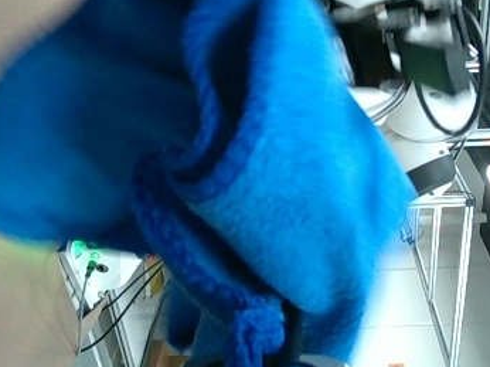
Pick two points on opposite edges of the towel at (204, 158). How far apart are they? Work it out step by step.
Physical span ≈ 10.8 cm
Opposite edges: (59, 24), (363, 305)
Span in pixels = √((363 − 59)² + (305 − 24)²) = 414 px
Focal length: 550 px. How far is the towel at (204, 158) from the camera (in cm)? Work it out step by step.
Depth = focal length × physical span ÷ span in pixels = 550 × 10.8 ÷ 414 = 14.3 cm
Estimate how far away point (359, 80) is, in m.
0.407
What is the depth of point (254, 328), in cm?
12.4
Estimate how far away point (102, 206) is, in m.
0.136
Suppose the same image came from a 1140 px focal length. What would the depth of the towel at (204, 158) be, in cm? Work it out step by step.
Depth = focal length × physical span ÷ span in pixels = 1140 × 10.8 ÷ 414 = 29.7 cm
